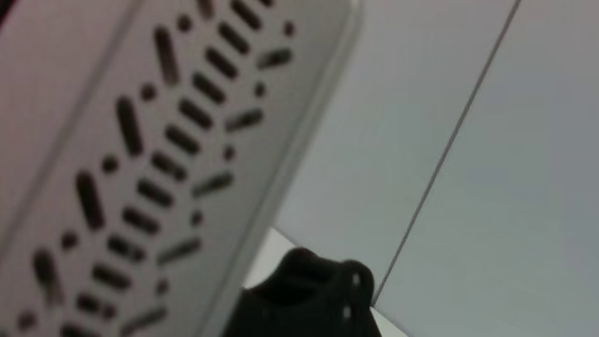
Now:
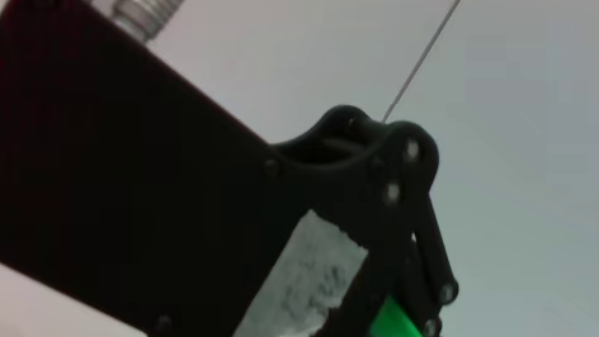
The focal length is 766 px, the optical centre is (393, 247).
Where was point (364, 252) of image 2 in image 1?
moved
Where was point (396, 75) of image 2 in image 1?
[430, 151]
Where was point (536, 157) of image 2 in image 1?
[574, 217]
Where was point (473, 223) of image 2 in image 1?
[520, 285]
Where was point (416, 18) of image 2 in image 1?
[444, 97]
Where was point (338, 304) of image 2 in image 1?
moved
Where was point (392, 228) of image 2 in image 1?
moved
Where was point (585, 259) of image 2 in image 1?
out of view
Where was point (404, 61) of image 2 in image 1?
[436, 137]
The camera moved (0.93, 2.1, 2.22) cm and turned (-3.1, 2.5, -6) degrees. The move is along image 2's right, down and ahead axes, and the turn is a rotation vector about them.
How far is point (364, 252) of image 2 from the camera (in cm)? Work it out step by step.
Match in image 1: it moved, so can't triangulate
Estimated depth ≈ 11.4 cm
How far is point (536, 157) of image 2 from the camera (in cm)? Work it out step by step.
Match in image 1: (574, 217)
Lens distortion: small
Without the rotation = (574, 217) rotated by (3.1, -2.5, 6) degrees = (544, 193)
Disparity in y = 193 − 157 = 36 px
Pixels from centre = 193 − 247 = -54 px
Depth = (focal length × move down − pixels from centre × move ahead) ÷ disparity = (766 × 2.1 − (-54) × 2.22) ÷ 36 = (1608.6 − (-119.88)) ÷ 36 = 1728.48 ÷ 36 = 48.0 cm
